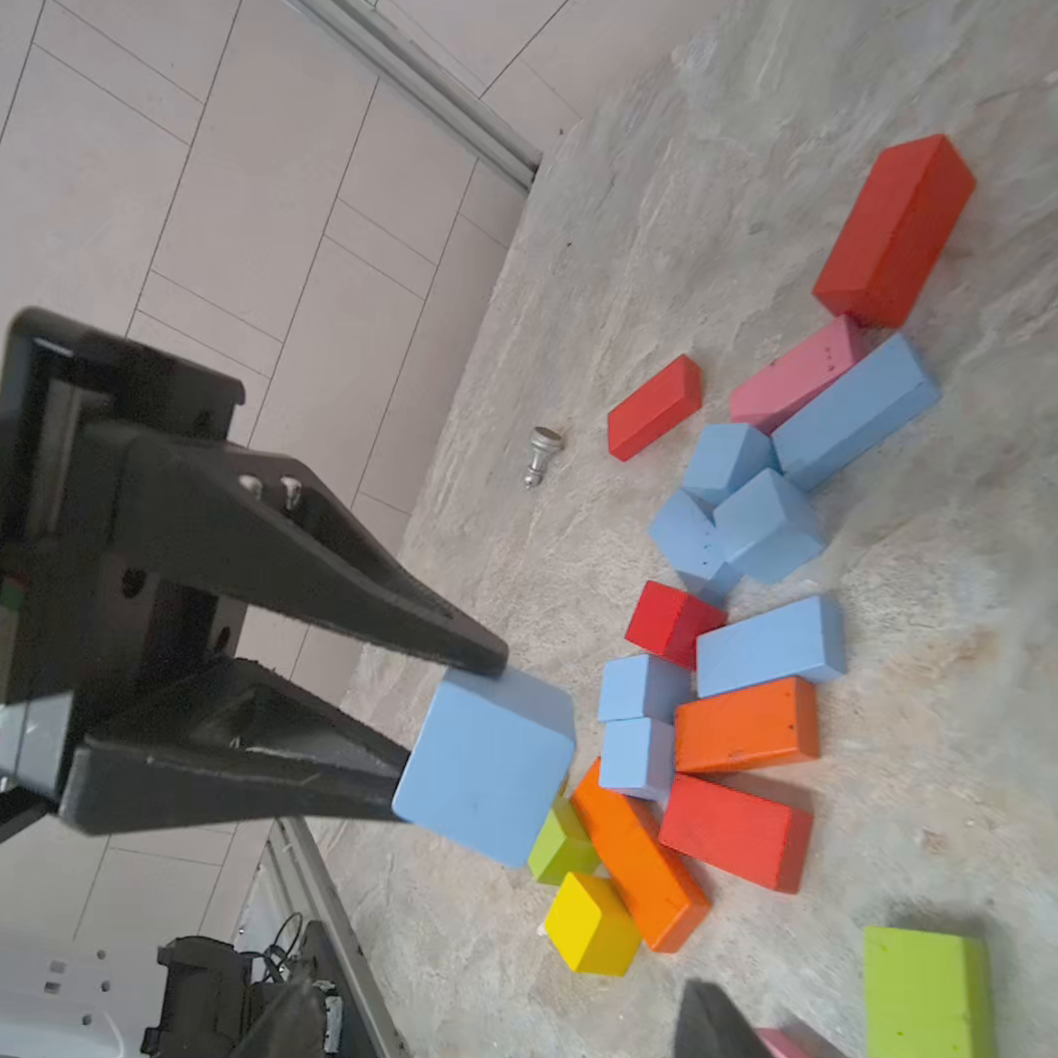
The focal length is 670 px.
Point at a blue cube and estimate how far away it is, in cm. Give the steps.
Position in the image: (764, 521)
Edge pixels: (740, 488), (795, 570)
Span in the image = √((795 − 740)² + (570 − 488)²) = 99 px
Real span ≈ 4.1 cm
Distance = focal length × real span / span in the image = 670 × 4.1 / 99 = 27.7 cm
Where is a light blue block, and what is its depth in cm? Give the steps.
Position in the image: (490, 759)
Edge pixels: (422, 727), (560, 788)
Span in the image = √((560 − 422)² + (788 − 727)²) = 151 px
Real span ≈ 3.1 cm
Distance = focal length × real span / span in the image = 670 × 3.1 / 151 = 13.8 cm
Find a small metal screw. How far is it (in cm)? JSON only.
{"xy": [544, 442], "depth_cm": 49.3}
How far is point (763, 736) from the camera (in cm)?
27.3
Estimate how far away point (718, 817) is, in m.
0.279
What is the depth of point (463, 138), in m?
0.734
